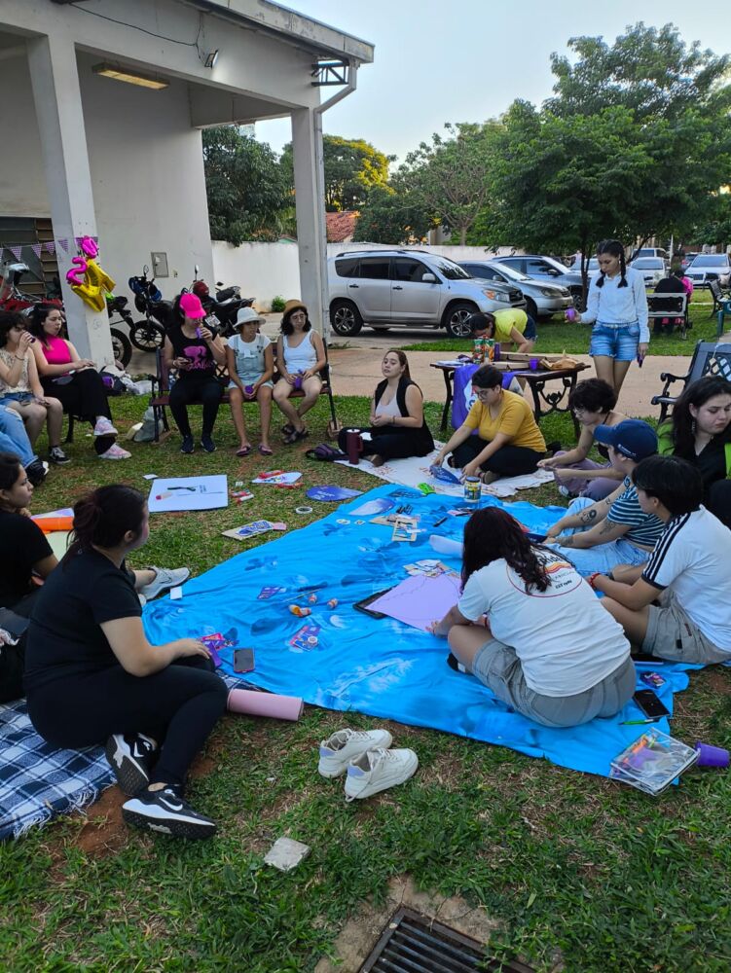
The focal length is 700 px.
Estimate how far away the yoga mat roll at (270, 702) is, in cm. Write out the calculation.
Edge pixels: (227, 699), (303, 709)
Actual span parallel to the image plane: about 30.6 cm
Span in pixels = sqrt((303 - 227)^2 + (709 - 699)^2) = 77 px
Depth = focal length * actual span / span in pixels = 700 * 30.6 / 77 = 278.2 cm
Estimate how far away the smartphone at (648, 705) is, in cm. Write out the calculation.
Edge pixels: (636, 690), (658, 719)
Actual span parallel to the image plane: about 14.3 cm
Span in pixels = sqrt((658 - 636)^2 + (719 - 690)^2) = 36 px
Depth = focal length * actual span / span in pixels = 700 * 14.3 / 36 = 278.1 cm
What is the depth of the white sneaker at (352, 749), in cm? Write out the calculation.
Edge pixels: (318, 773), (388, 732)
Actual span parallel to the image plane: about 28.6 cm
Span in pixels = sqrt((388 - 318)^2 + (773 - 732)^2) = 81 px
Depth = focal length * actual span / span in pixels = 700 * 28.6 / 81 = 247.2 cm
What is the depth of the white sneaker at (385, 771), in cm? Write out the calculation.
Edge pixels: (344, 788), (417, 757)
Actual span parallel to the image plane: about 27.2 cm
Span in pixels = sqrt((417 - 344)^2 + (788 - 757)^2) = 79 px
Depth = focal length * actual span / span in pixels = 700 * 27.2 / 79 = 241.0 cm
